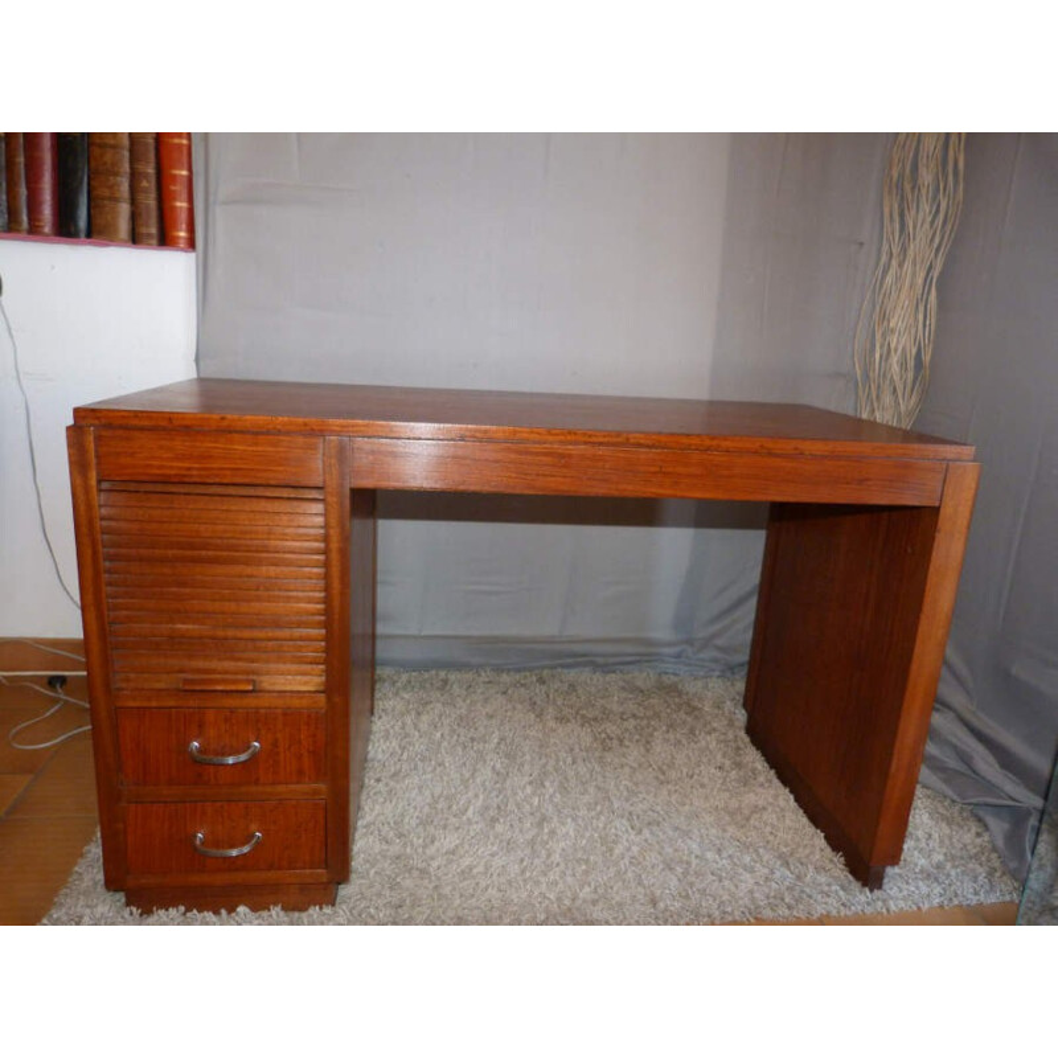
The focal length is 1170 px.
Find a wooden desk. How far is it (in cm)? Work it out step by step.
Pixel: (300, 605)
Edges: (89, 631), (962, 558)
Size in the image = √((962 - 89)² + (631 - 558)²) = 876 px
True size ≈ 127.6 cm
Distance = focal length × true size / size in the image = 1170 × 127.6 / 876 = 170.4 cm
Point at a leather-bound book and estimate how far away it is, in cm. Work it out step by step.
Pixel: (176, 188)
Edges: (172, 132), (180, 247)
Size in the image = √((180 - 172)² + (247 - 132)²) = 115 px
True size ≈ 21.9 cm
Distance = focal length × true size / size in the image = 1170 × 21.9 / 115 = 222.8 cm
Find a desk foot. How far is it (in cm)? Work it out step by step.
Pixel: (233, 898)
Edges: (124, 898), (336, 895)
Size in the image = √((336 - 124)² + (898 - 895)²) = 212 px
True size ≈ 31.7 cm
Distance = focal length × true size / size in the image = 1170 × 31.7 / 212 = 174.9 cm
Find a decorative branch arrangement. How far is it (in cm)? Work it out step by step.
Pixel: (907, 275)
Edges: (881, 421), (934, 132)
Size in the image = √((934 - 881)² + (421 - 132)²) = 294 px
True size ≈ 59.1 cm
Distance = focal length × true size / size in the image = 1170 × 59.1 / 294 = 235.2 cm
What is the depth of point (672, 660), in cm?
261.3
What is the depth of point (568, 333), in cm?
237.4
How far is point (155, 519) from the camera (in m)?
1.63
